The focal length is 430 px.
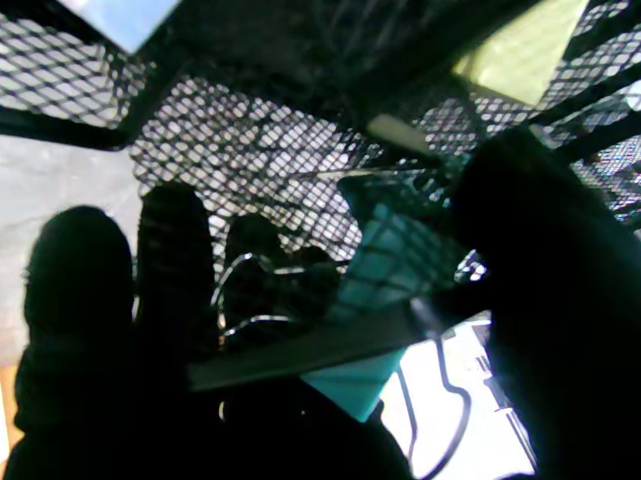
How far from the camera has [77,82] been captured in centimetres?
11.8

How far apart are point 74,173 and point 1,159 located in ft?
0.085

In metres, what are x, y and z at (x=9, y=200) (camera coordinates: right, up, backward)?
(-0.116, 0.015, -0.150)

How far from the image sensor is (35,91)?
11.5cm

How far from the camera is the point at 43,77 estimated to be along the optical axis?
4.40 inches

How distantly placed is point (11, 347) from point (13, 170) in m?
0.229

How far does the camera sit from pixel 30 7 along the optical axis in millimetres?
94

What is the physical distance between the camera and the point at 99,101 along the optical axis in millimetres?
129

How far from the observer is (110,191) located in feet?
0.575

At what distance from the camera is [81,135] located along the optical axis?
138 mm

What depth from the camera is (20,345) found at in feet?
0.992

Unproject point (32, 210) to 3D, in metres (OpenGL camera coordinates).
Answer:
(-0.116, 0.012, -0.162)

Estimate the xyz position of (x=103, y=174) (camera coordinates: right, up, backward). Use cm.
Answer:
(-8.5, 2.6, -16.2)

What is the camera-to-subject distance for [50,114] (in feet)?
0.409
